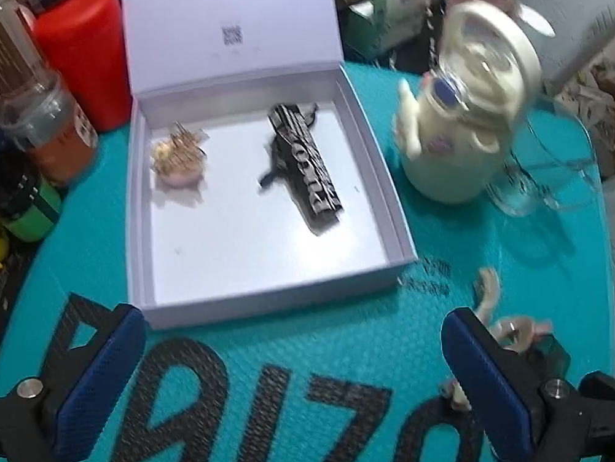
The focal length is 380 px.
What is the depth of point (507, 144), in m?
0.276
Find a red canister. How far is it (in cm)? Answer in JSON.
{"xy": [90, 54], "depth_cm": 32.2}
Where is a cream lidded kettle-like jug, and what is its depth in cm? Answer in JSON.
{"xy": [464, 117], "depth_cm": 26.1}
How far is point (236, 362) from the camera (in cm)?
29.0
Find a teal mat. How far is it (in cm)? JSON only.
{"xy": [251, 343], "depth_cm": 29.8}
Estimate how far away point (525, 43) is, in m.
0.204
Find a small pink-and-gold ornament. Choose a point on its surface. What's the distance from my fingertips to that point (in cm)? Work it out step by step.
Where the fingertips would meet: pixel (289, 298), depth ≈ 13.1 cm
Small pink-and-gold ornament: pixel (178, 158), depth ≈ 34.0 cm
Ahead = object depth − fingertip depth = 34.0 − 13.1 = 20.9 cm
Right of the fingertips ≈ -10.4 cm
Down from the fingertips ≈ -7.4 cm
Straight-line distance = √(ahead² + right² + down²) = √(20.9² + (-10.4)² + (-7.4)²) = 24.5 cm
